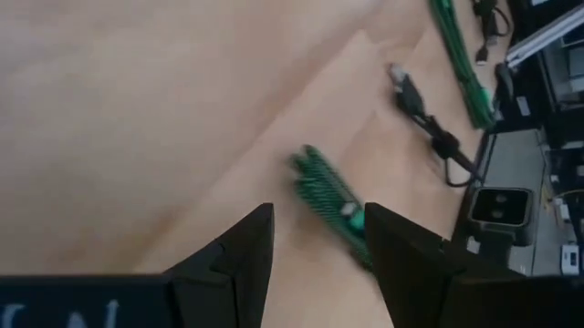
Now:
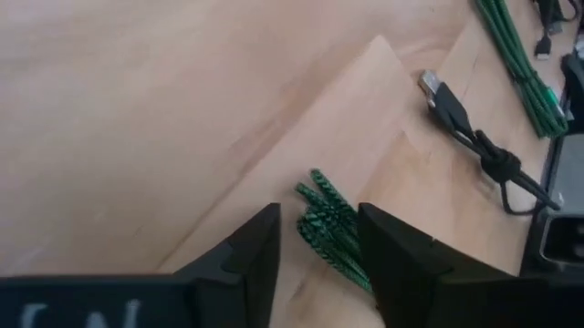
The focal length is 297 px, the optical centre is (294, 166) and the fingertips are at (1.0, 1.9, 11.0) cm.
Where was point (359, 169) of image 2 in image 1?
[339, 141]
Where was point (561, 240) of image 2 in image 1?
[484, 205]
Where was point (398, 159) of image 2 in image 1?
[369, 135]
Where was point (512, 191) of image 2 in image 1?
[452, 167]
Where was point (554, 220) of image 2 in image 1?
[481, 191]
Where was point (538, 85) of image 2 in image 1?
[476, 85]
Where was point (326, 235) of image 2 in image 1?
[319, 193]
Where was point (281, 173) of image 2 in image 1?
[277, 147]
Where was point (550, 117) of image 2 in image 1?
[483, 111]
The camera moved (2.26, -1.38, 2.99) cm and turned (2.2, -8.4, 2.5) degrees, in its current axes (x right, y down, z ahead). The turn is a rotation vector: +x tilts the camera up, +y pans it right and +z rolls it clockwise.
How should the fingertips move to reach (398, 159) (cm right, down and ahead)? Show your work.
In image 1: (369, 135)
Lens distortion: small
Without the rotation = (369, 135) rotated by (-2.2, 8.4, -2.5) degrees = (416, 141)
Parallax in x = 416 − 398 = 18 px
Pixels from centre = 416 − 294 = 122 px
Depth = (focal length × move right − pixels from centre × move ahead) / parallax = (297 × 2.26 − 122 × 2.99) / 18 = (671.22 − 364.78) / 18 = 306.44 / 18 = 17.0 cm
Right of the camera = (x − centre x) × depth / focal length = (398 − 294) × 17.0 / 297 = 6.0 cm
Down from the camera = (y − centre y) × depth / focal length = (159 − 166) × 17.0 / 297 = -0.4 cm
Offset = (right, down, depth) − fingertips = (6.0, -0.4, 17.0) − (1.0, 1.9, 11.0) = (5.0, -2.3, 6.0) cm
Between the fingers? no
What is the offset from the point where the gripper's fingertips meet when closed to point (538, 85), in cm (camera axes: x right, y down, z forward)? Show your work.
In image 1: (476, 85)
Lens distortion: small
Without the rotation = (476, 85) rotated by (-2.2, 8.4, -2.5) degrees = (536, 79)
Parallax in y = 79 − 85 = -6 px, too small to triangulate
Depth by eye ≈ 25.0 cm
Right of the camera ≈ 20.9 cm
Down from the camera ≈ -7.0 cm
Offset = (right, down, depth) − fingertips = (20.9, -7.0, 25.0) − (1.0, 1.9, 11.0) = (19.9, -8.9, 14.0) cm
Between the fingers? no
